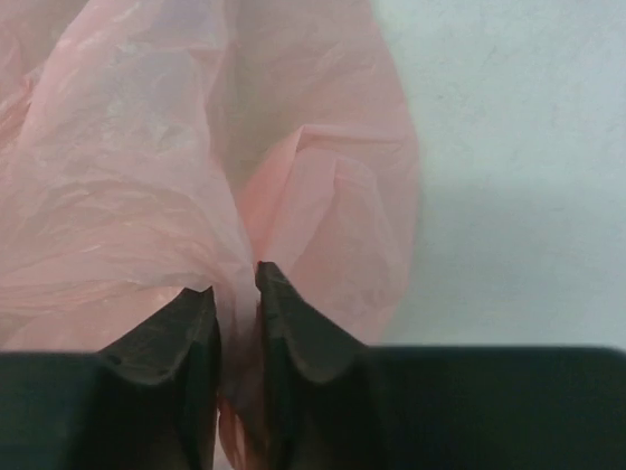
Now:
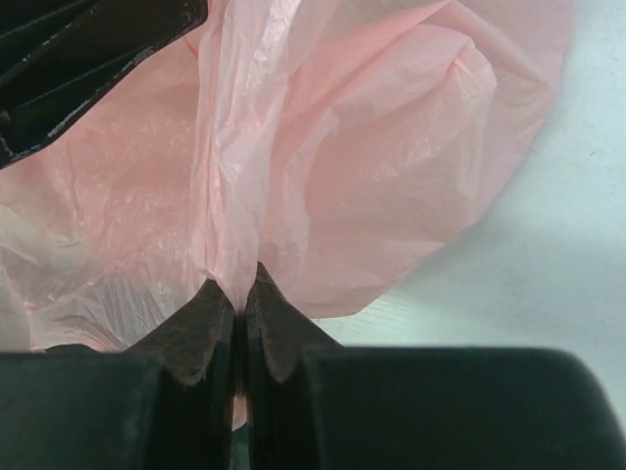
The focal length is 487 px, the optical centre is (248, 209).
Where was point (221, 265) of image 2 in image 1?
moved
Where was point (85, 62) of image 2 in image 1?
moved
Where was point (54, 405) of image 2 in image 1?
on the gripper
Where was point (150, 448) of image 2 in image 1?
on the gripper
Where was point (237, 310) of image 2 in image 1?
on the gripper
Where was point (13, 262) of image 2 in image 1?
out of view
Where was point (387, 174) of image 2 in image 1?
hidden
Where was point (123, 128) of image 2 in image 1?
out of view
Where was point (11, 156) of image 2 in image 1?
moved
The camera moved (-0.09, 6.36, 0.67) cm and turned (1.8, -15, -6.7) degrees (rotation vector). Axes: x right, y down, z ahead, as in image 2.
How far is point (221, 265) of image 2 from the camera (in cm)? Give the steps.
In image 1: it moved, so can't triangulate
Estimated depth ≈ 11.9 cm
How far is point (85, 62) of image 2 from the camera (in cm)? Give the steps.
In image 1: it moved, so can't triangulate
Estimated depth ≈ 13.8 cm
